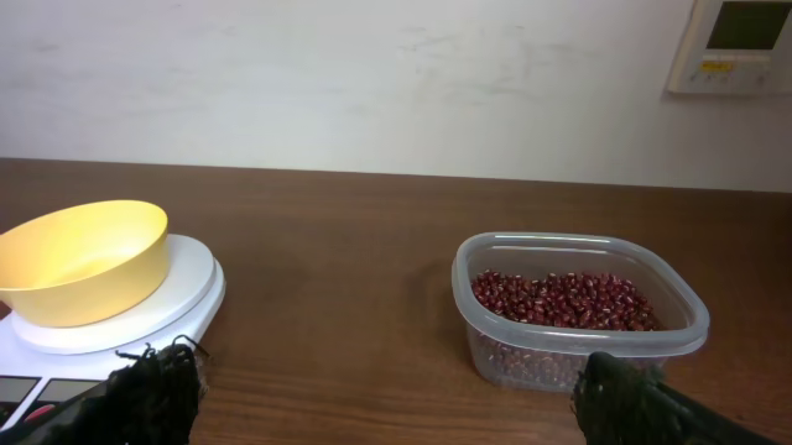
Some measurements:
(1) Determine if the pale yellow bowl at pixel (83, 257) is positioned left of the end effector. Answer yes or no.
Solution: Yes.
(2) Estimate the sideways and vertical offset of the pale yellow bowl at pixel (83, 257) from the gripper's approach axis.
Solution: Shift 26.5 centimeters to the left and 9.7 centimeters down.
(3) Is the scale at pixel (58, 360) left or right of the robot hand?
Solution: That's left.
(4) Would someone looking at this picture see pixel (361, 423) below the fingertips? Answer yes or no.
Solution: Yes.
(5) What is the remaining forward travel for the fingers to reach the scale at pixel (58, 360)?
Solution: Still 13.5 centimeters.
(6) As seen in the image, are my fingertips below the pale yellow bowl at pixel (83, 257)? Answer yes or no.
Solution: Yes.
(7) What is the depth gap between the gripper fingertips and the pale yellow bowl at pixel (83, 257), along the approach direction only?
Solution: Estimated 22.2 centimeters.
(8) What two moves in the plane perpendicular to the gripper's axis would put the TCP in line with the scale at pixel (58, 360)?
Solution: In the gripper's own frame, pointing the fingers straight at the scale at pixel (58, 360) calls for a shift of 22.9 centimeters to the left and 12.8 centimeters down.
